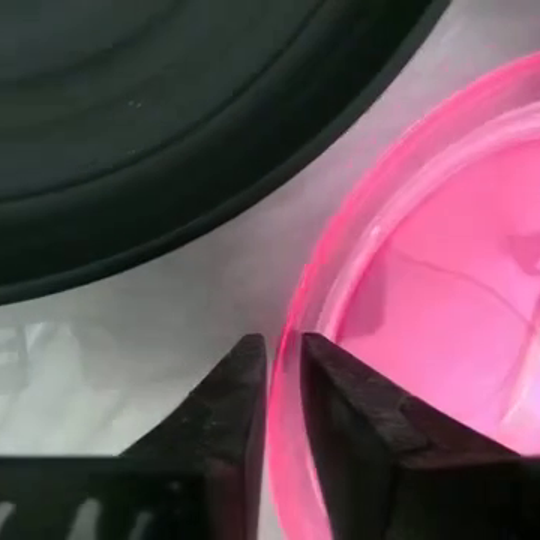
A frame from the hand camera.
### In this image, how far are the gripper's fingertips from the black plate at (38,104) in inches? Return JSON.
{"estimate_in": 2.8}

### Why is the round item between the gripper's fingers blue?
It isn't blue; the round item between the fingers is pink.

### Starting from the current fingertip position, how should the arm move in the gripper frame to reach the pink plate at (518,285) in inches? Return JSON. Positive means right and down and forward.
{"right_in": 2.4, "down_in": -0.4, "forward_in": 0.7}

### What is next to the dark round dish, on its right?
A pink round dish

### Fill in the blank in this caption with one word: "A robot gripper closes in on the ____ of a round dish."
Rim

